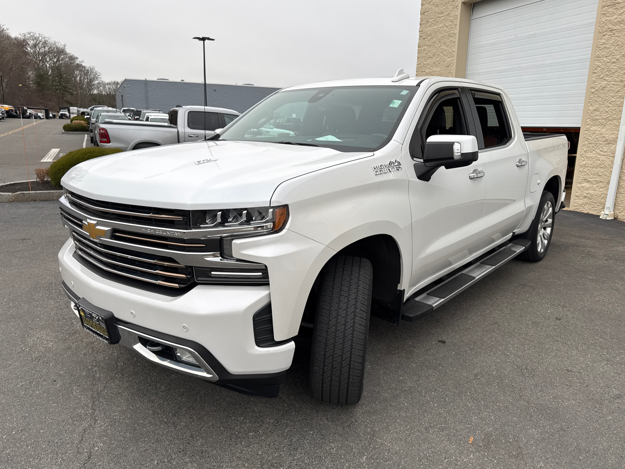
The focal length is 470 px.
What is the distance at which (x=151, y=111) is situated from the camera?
84.8 ft

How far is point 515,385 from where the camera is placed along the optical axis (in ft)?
9.72

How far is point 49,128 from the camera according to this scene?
129ft

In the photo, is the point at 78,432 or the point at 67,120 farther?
the point at 67,120

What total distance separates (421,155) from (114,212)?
1.86 meters

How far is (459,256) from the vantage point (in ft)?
11.9

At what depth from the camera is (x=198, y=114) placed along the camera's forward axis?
11.7 meters

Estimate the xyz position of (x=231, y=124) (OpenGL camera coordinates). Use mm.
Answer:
(-699, 953, -4123)

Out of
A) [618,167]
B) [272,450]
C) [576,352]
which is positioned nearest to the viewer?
[272,450]

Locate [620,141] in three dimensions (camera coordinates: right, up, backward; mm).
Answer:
(5338, 1614, -8144)

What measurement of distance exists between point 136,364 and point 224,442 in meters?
1.05

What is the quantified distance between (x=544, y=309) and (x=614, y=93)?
5966 millimetres

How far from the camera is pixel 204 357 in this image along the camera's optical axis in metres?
2.12

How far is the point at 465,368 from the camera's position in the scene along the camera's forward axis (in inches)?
124

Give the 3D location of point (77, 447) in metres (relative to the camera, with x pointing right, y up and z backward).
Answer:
(-1.16, -1.05, -2.35)

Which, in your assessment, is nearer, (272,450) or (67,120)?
(272,450)

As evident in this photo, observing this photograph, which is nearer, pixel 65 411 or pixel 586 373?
pixel 65 411

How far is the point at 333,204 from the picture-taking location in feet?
7.69

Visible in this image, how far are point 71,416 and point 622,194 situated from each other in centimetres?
910

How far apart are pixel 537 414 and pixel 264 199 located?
1.98 m

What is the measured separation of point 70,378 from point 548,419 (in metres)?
2.85

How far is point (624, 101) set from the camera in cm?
800

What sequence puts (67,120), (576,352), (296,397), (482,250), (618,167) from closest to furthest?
(296,397) → (576,352) → (482,250) → (618,167) → (67,120)
